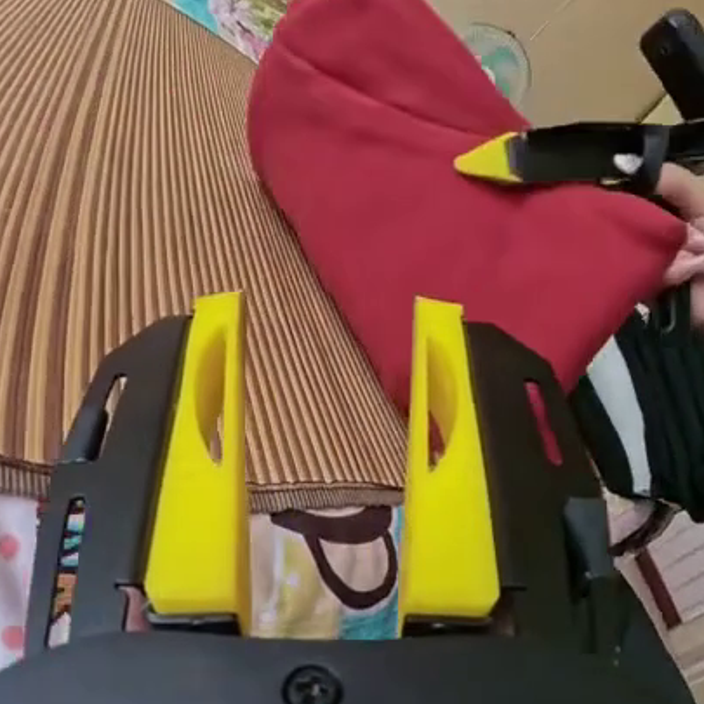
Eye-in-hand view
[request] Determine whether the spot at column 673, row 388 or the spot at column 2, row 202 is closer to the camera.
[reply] The spot at column 2, row 202
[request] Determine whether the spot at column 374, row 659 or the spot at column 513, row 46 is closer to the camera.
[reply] The spot at column 374, row 659
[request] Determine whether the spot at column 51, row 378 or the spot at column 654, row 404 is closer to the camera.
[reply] The spot at column 51, row 378
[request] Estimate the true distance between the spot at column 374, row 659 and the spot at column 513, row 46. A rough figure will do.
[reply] 206 cm
